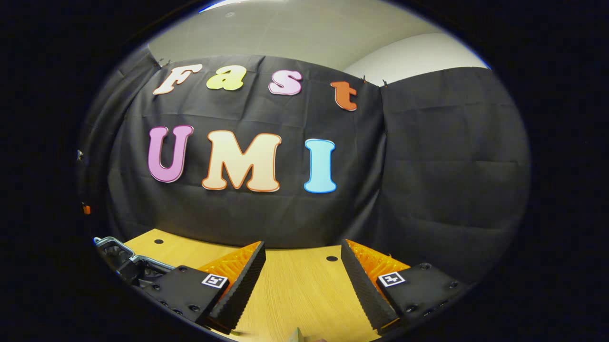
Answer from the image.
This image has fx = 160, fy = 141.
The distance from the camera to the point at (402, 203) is 77.8 cm.
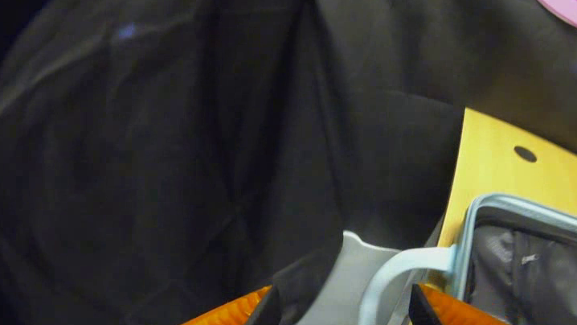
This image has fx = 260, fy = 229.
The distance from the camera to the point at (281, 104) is 49.4 cm.
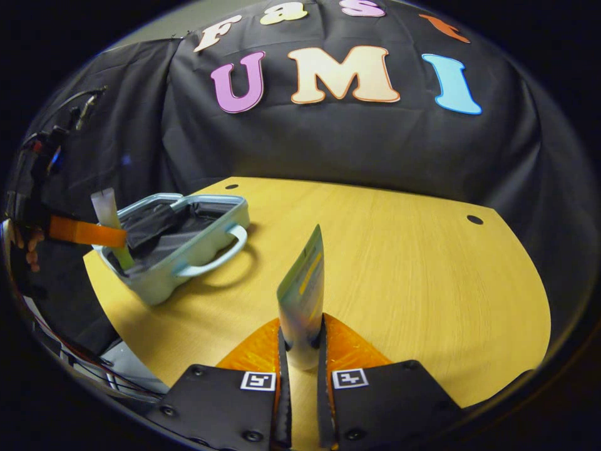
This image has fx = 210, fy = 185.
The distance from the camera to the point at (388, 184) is 65.5 cm.
